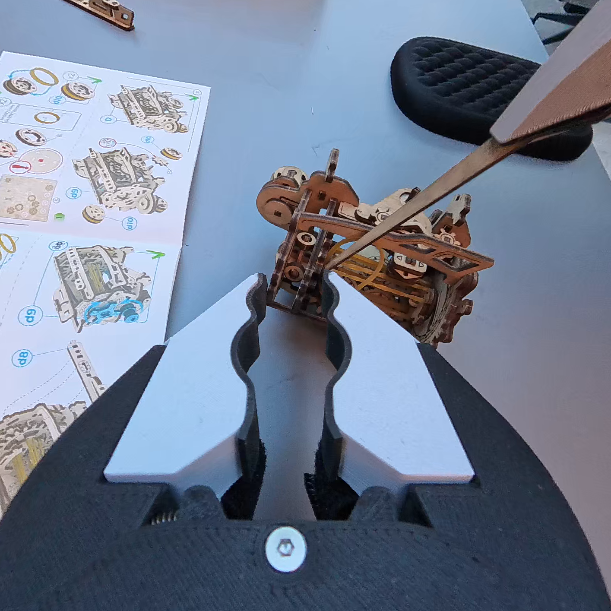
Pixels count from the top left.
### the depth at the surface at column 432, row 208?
Somewhere near 25.1 centimetres.

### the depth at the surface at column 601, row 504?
Somewhere near 17.9 centimetres.

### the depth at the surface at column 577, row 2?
Somewhere near 258.5 centimetres.

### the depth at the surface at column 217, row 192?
Somewhere near 22.1 centimetres.

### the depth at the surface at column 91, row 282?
Somewhere near 17.0 centimetres.

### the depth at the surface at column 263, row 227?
Somewhere near 21.5 centimetres.

